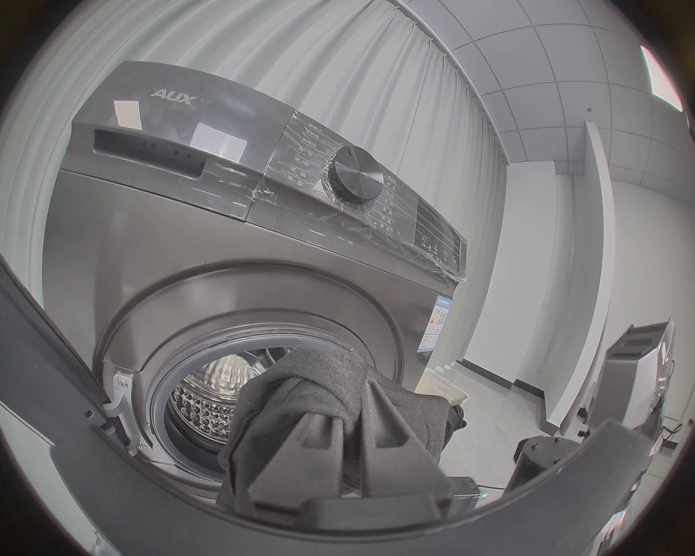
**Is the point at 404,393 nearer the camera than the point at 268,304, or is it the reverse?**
the point at 404,393

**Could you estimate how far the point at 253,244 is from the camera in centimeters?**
approx. 15.0 cm

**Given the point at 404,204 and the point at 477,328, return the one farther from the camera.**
the point at 477,328

